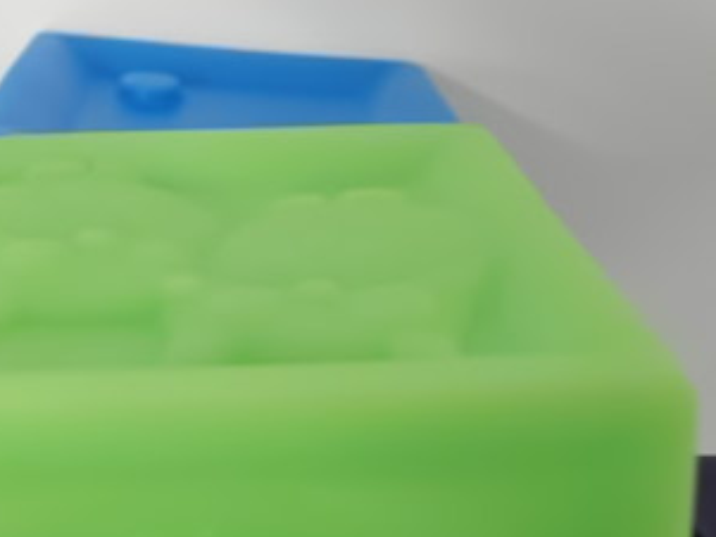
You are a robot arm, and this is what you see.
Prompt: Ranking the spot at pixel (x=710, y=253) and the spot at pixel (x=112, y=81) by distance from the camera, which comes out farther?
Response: I think the spot at pixel (x=710, y=253).

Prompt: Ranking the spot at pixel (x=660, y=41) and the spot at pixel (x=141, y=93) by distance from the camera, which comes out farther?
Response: I think the spot at pixel (x=660, y=41).

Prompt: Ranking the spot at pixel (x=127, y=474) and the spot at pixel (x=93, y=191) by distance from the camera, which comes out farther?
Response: I think the spot at pixel (x=93, y=191).

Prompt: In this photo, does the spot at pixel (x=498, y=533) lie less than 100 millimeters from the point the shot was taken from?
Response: Yes.

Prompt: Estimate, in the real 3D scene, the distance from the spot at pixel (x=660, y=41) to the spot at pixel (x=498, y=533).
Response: Approximately 107 millimeters.

